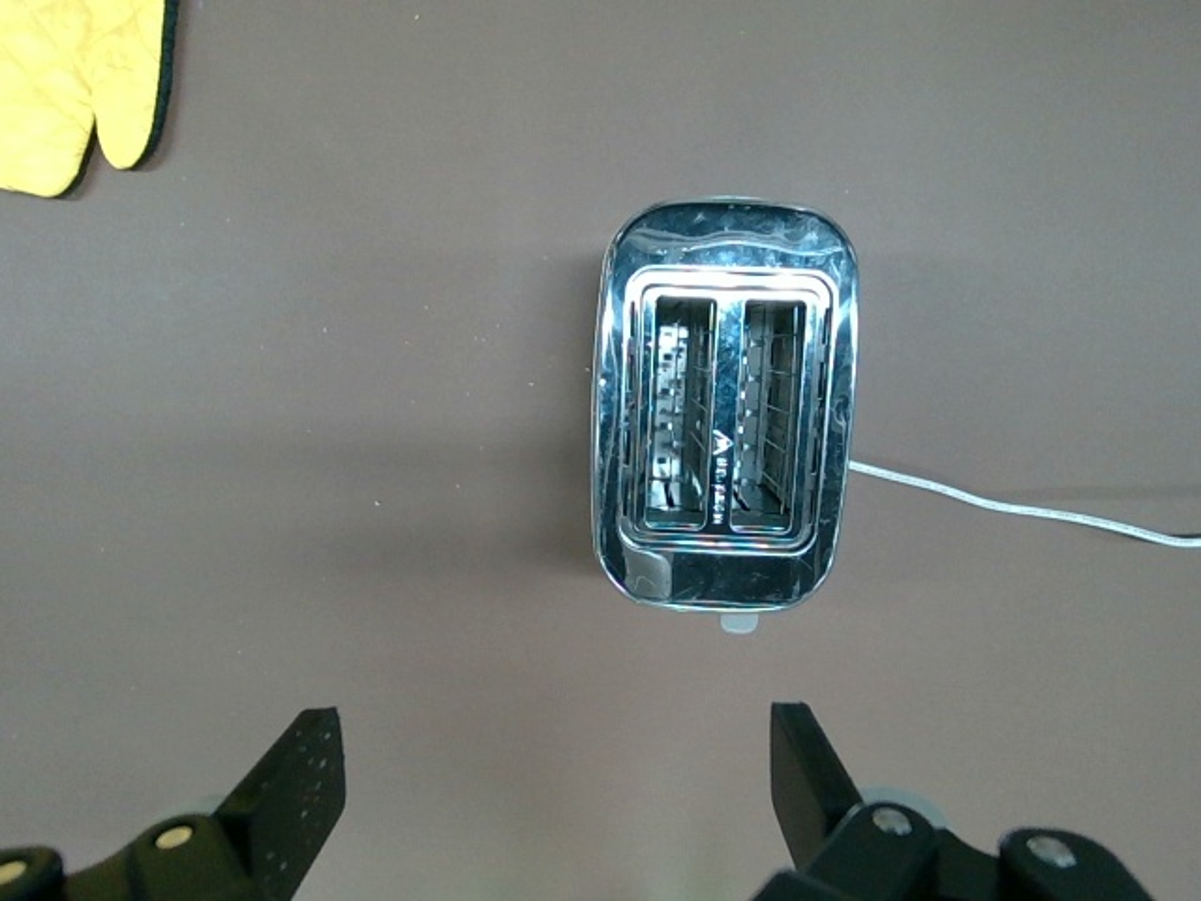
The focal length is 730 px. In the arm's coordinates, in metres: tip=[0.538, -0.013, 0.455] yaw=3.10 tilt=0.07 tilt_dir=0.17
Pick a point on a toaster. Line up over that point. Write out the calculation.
Toaster: pixel (729, 436)
Going straight down, the gripper lands at: (613, 491)
Offset right in the image ≈ 0.070 m
Offset up in the image ≈ 0.033 m
Image right, in the arm's axes = (cos(yaw), sin(yaw)) = (cos(3.10), sin(3.10)) = (-0.999, 0.042)
Image up, in the arm's axes = (-sin(yaw), cos(yaw)) = (-0.042, -0.999)
Move = offset right × image right + offset up × image up = 0.070 × (-0.999, 0.042) + 0.033 × (-0.042, -0.999) = (-0.071, -0.030) m
Goal = tip + move = (0.538, -0.013) + (-0.071, -0.030) = (0.467, -0.043) m
Length of the move = √((-0.071)² + (-0.030)²) = 0.077 m
Already lined up (within 0.02 m)? 0.077 ≥ 0.02, so no
